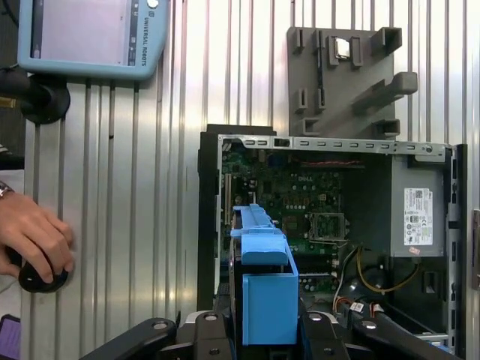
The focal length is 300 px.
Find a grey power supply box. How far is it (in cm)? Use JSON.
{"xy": [416, 211], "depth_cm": 40.3}
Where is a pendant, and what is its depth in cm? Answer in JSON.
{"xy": [82, 37], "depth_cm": 48.1}
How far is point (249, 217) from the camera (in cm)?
16.2
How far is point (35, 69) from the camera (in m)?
0.47
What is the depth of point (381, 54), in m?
0.56
